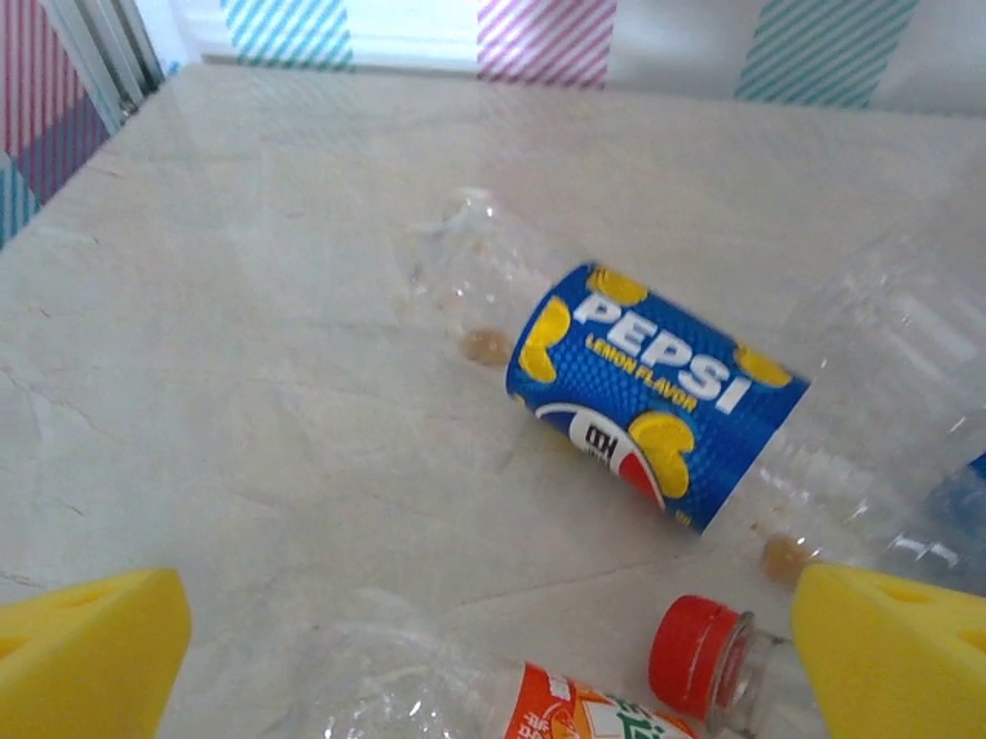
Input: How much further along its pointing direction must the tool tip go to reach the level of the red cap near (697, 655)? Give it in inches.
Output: 1.4 inches
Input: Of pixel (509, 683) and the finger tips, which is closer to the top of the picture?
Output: The finger tips
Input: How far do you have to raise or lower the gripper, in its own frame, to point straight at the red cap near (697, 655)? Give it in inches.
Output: Down by 2.2 inches
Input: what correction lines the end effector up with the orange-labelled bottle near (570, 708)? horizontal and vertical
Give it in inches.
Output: Right by 0.7 inches, then down by 1.7 inches
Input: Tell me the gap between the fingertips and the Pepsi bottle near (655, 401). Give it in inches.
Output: 3.8 inches
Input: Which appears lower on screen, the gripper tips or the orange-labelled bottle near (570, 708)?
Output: The orange-labelled bottle near (570, 708)
